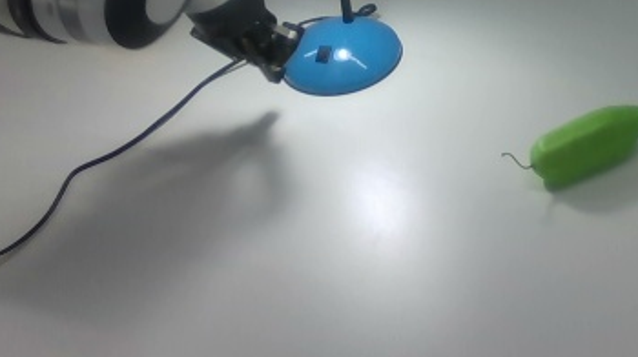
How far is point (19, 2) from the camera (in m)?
0.906
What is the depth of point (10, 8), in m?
0.911
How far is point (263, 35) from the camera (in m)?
1.090
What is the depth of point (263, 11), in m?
1.075
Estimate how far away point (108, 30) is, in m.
0.881
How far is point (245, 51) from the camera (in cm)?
113.1
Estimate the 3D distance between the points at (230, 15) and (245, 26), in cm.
2.4
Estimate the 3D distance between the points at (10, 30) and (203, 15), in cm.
17.4
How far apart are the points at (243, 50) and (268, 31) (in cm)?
5.8
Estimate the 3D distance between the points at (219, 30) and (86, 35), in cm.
17.5
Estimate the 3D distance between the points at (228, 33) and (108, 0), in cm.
20.0
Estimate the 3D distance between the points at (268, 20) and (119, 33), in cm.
22.3
